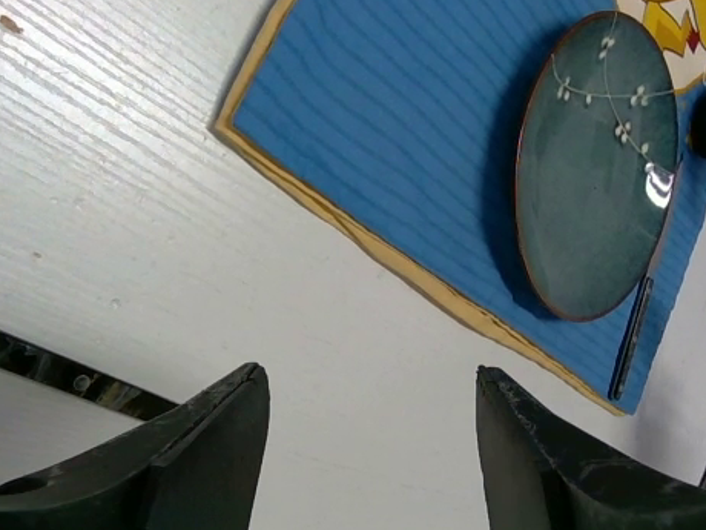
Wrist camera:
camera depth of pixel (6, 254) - 0.227 m
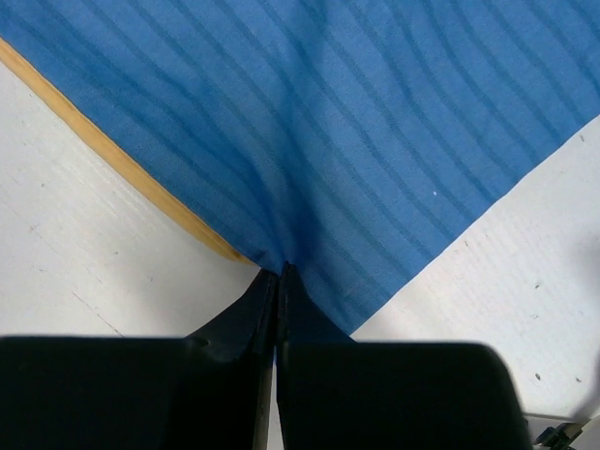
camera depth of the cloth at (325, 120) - 0.148 m
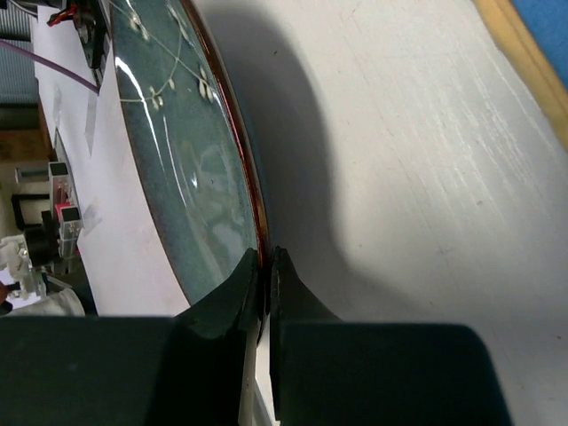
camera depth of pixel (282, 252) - 0.137 m
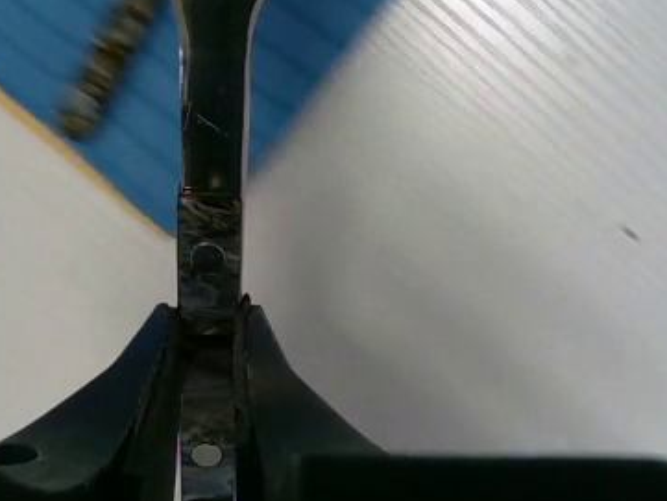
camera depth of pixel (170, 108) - 0.211 m
